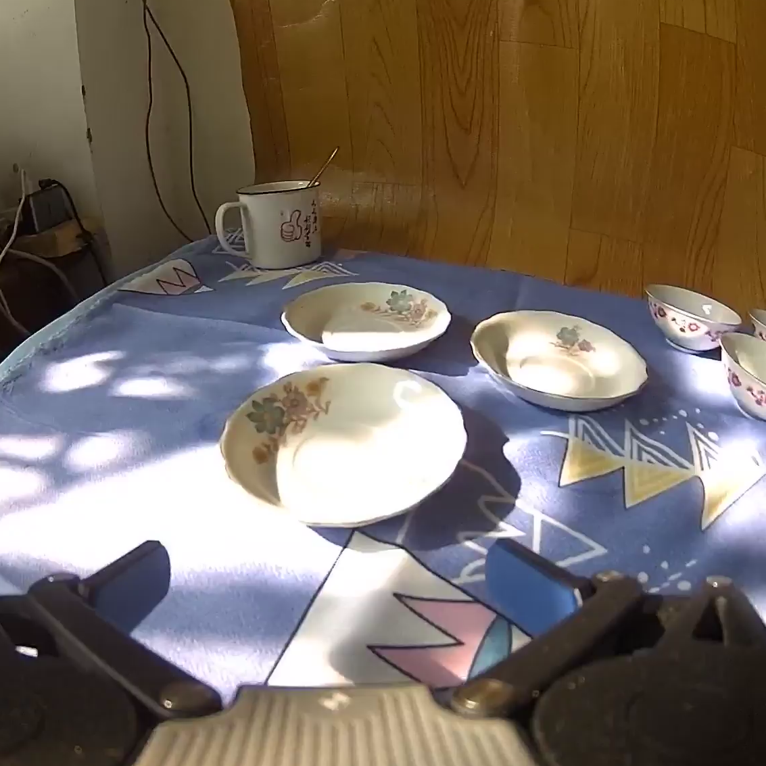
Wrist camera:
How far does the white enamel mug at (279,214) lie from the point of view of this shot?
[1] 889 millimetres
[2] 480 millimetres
[2] 480 millimetres
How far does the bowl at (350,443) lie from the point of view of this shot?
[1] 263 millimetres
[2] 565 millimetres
[1] 263 millimetres
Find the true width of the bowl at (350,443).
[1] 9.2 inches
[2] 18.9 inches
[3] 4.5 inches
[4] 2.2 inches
[3] 4.5 inches
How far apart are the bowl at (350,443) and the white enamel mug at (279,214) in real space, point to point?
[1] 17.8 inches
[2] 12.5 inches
[2] 12.5 inches
